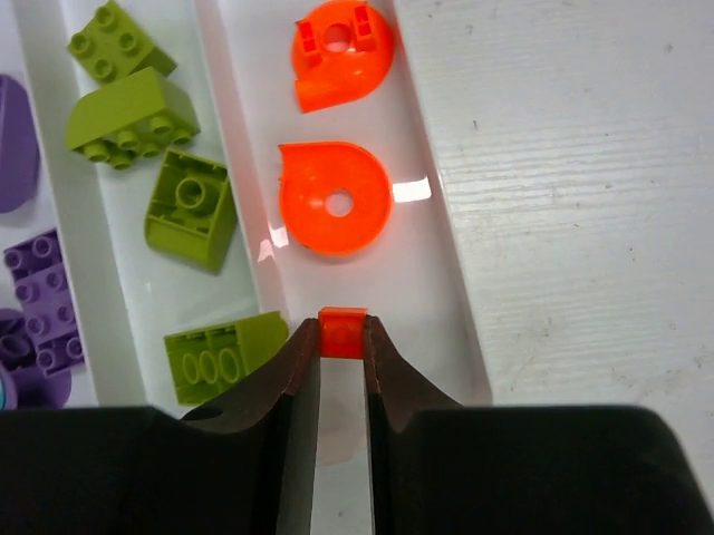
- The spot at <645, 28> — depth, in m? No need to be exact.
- Around 0.19 m
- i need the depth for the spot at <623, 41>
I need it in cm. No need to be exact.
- Around 19 cm
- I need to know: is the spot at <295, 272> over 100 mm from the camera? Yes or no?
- Yes
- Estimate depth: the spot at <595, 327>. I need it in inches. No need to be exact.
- Around 7 in
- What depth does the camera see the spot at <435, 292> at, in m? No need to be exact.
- Around 0.20 m
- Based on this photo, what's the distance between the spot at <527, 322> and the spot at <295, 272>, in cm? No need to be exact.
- Around 11 cm
